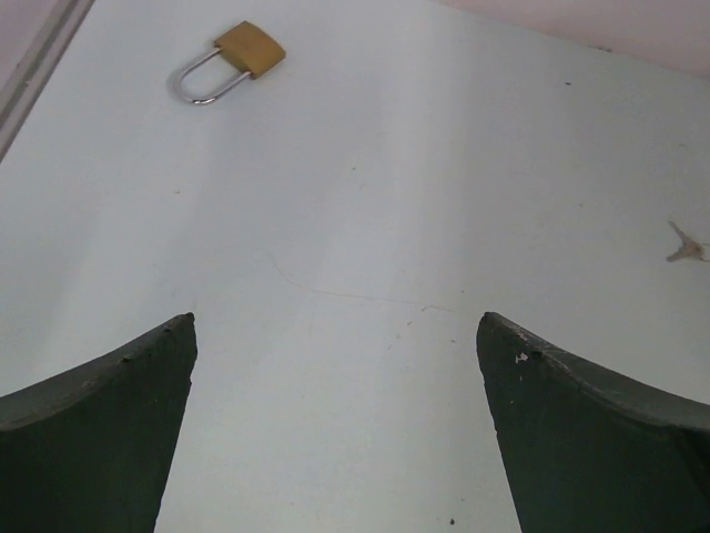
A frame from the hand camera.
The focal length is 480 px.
Say whether the brass padlock is less than 10 inches from the pincer tips.
no

